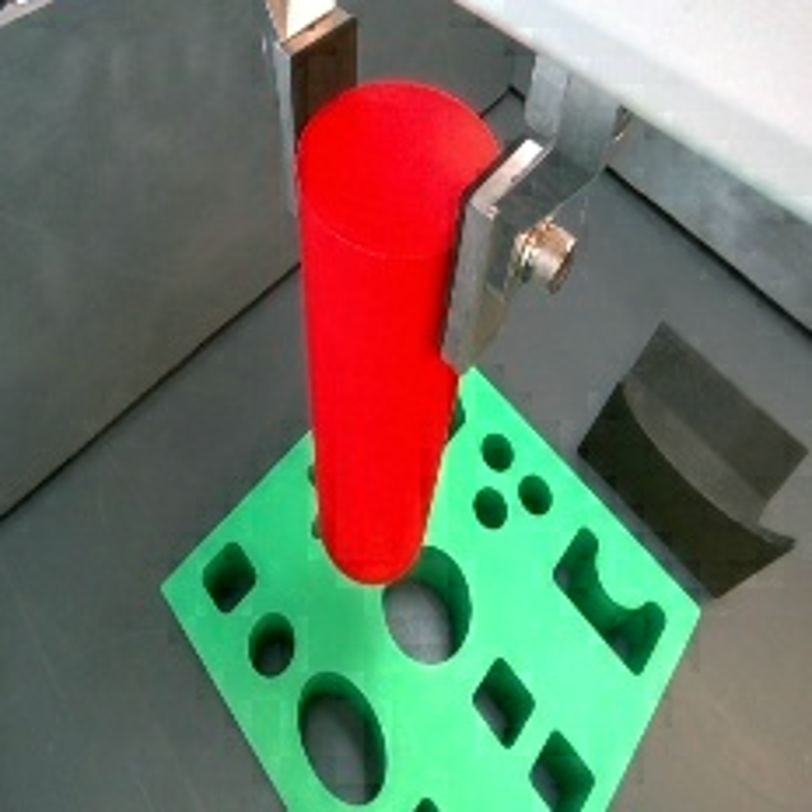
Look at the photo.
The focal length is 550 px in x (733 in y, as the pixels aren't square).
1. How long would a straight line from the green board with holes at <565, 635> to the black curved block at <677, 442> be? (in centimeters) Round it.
The green board with holes at <565, 635> and the black curved block at <677, 442> sit about 19 cm from each other.
